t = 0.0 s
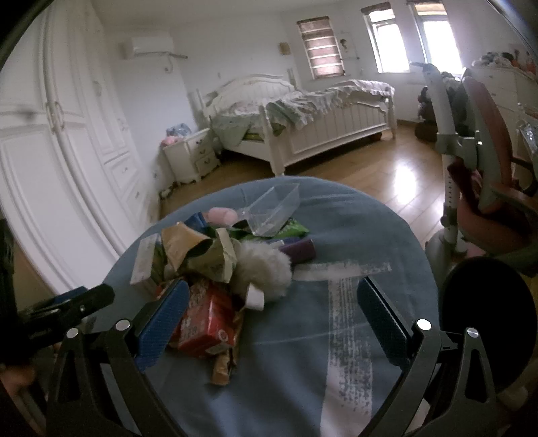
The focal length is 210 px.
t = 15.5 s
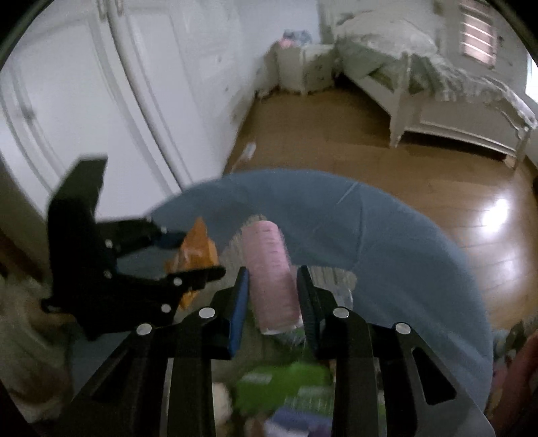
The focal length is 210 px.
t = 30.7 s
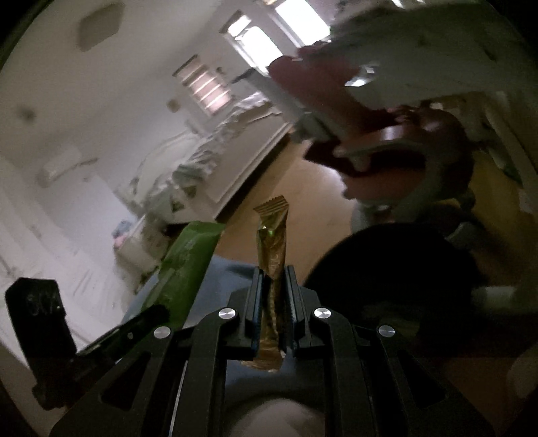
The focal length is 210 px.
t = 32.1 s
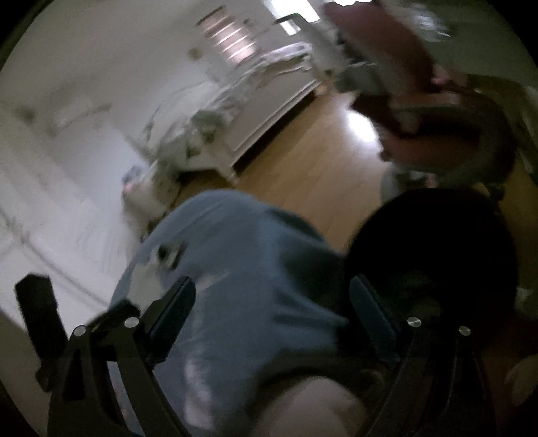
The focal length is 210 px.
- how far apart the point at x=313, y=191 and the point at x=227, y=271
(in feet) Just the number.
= 3.3
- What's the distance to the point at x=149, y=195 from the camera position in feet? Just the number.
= 7.8
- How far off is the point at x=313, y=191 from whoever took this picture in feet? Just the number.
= 3.9
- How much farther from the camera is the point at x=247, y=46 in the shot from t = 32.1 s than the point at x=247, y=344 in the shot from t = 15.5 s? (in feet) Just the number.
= 9.0
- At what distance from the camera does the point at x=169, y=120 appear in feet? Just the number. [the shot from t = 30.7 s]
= 10.8
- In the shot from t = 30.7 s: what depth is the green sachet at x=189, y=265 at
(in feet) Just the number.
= 0.5
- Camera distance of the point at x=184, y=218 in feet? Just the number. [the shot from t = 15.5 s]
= 0.9
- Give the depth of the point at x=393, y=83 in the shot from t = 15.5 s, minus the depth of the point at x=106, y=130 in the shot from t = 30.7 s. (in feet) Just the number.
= -5.0
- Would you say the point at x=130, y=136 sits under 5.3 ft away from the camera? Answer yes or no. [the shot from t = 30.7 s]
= no
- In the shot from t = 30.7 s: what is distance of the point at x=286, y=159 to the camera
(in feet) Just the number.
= 7.2
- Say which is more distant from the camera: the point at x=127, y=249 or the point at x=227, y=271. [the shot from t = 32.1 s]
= point at x=127, y=249
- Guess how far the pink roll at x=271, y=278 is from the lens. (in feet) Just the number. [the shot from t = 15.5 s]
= 0.4
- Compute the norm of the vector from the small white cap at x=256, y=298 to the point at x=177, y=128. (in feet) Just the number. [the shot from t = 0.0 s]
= 10.0
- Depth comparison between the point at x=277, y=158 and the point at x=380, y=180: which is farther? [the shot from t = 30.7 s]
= point at x=277, y=158
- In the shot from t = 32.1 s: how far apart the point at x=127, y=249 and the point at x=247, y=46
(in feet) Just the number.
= 13.1
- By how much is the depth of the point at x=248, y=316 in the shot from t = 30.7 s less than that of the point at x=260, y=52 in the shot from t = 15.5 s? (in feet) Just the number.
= 5.3
